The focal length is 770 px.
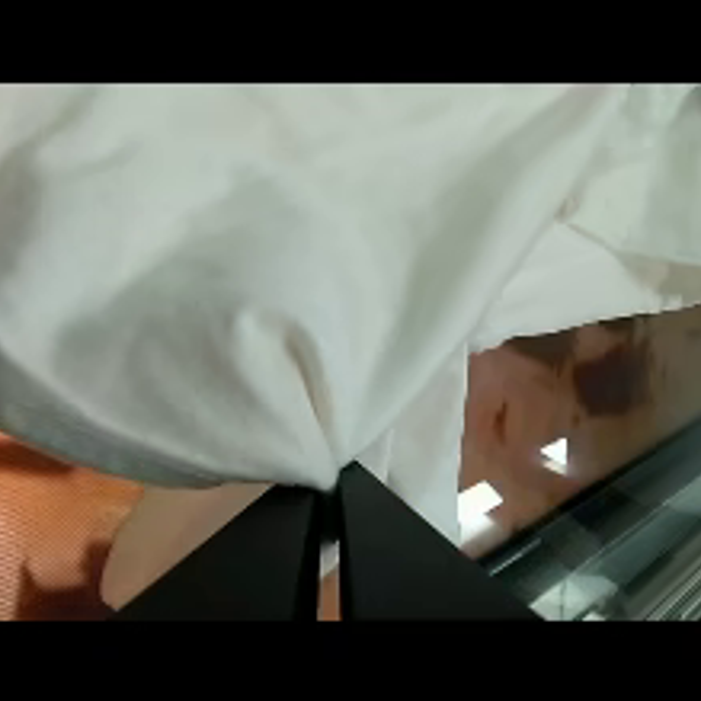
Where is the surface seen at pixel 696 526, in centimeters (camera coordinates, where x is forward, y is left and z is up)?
(62.8, -27.9, -14.2)

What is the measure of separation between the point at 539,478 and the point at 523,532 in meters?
0.035

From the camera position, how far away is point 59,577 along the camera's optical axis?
0.259 meters

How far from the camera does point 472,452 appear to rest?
16.14 inches

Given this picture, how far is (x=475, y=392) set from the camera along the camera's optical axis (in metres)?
0.399

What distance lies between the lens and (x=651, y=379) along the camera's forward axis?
544mm

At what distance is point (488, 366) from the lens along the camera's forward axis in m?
0.400

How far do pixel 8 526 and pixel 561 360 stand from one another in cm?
31.9

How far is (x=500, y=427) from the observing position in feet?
1.394

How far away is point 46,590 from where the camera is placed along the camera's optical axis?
25.7 centimetres

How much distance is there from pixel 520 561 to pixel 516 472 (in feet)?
0.198

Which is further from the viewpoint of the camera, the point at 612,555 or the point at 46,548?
the point at 612,555

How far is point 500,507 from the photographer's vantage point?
441 mm

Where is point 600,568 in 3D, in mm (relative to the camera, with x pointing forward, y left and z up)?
(522, -168, -147)

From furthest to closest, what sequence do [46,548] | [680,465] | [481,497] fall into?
1. [680,465]
2. [481,497]
3. [46,548]

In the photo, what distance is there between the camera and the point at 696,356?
0.584m

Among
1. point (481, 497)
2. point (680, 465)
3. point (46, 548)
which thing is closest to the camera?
point (46, 548)

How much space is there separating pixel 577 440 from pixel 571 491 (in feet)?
0.120

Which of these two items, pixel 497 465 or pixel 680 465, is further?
pixel 680 465

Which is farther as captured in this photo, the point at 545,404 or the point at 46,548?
the point at 545,404

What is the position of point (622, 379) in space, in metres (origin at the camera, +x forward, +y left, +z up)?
(0.513, -0.179, -0.019)

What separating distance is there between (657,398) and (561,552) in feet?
0.472

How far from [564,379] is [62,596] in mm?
310
